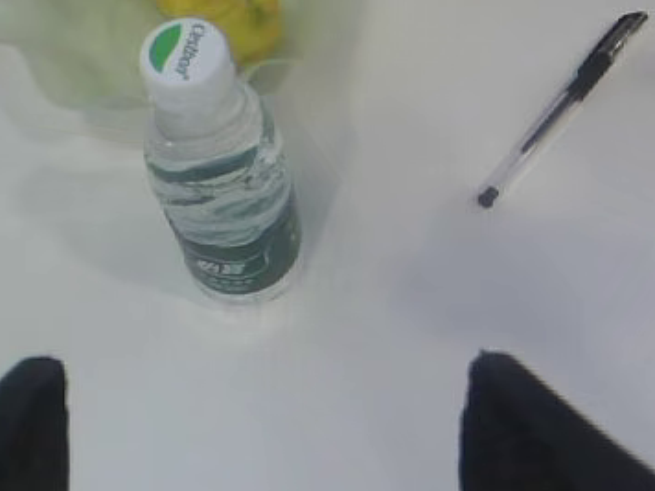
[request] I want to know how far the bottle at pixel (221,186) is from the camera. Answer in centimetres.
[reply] about 35.2 cm
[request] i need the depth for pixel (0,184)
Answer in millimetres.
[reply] about 499 mm
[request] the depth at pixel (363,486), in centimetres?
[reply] about 41.9 cm
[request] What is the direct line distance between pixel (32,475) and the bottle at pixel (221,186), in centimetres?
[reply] about 25.4 cm
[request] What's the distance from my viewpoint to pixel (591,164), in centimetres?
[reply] about 48.6 cm
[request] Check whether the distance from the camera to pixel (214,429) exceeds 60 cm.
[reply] no
